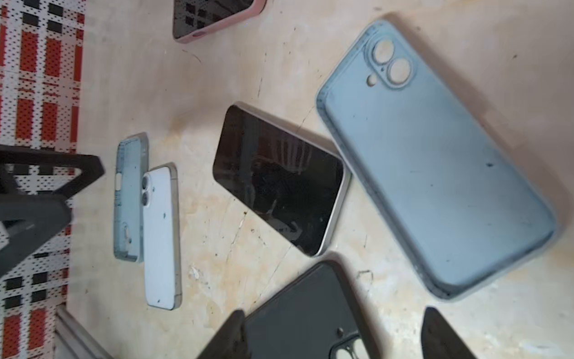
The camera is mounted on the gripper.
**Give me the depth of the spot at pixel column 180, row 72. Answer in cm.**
around 36.4 centimetres

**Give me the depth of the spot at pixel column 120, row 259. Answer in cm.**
around 47.3 centimetres

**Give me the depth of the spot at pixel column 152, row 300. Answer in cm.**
around 38.6 centimetres

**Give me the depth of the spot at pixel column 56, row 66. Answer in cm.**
around 64.3 centimetres

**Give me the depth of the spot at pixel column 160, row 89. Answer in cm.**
around 39.8 centimetres

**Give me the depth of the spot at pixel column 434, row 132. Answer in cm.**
around 16.3 centimetres

